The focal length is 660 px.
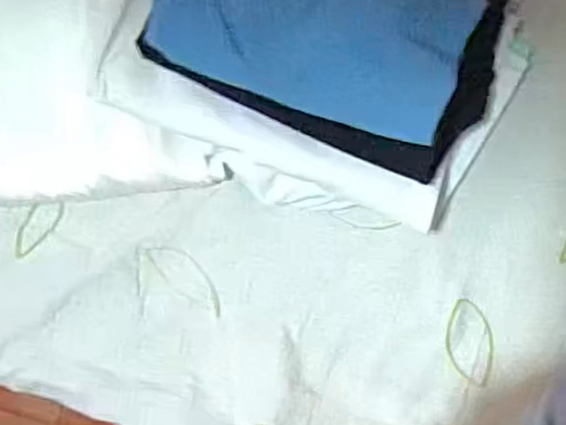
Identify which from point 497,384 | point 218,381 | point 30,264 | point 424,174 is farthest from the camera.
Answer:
point 30,264

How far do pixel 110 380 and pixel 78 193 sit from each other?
16.7 cm

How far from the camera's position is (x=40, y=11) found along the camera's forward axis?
57.3 cm

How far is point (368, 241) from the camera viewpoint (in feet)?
1.78

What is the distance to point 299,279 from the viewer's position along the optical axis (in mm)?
562

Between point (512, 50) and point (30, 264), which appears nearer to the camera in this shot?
point (512, 50)

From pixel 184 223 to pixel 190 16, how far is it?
175 mm

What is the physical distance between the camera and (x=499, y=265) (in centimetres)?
50.9

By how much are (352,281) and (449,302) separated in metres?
0.08

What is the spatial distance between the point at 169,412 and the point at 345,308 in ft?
0.59

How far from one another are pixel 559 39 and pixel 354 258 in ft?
0.78

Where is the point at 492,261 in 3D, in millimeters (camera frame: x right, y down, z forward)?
(168, 40, 510)

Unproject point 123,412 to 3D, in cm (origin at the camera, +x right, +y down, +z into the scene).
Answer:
(-13.7, 17.8, 61.2)

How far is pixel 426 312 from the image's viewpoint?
0.53 metres

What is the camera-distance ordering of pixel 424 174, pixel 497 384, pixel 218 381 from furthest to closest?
pixel 218 381, pixel 497 384, pixel 424 174

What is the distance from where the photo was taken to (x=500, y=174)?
19.61 inches

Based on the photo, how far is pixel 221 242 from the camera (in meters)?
0.58

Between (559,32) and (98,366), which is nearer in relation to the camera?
(559,32)

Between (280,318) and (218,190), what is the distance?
11.8 cm

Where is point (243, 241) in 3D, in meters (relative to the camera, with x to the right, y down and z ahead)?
(-0.031, 0.025, 0.570)

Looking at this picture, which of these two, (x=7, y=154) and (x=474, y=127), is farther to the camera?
(x=7, y=154)

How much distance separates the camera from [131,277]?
604 mm

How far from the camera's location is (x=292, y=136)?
489 millimetres
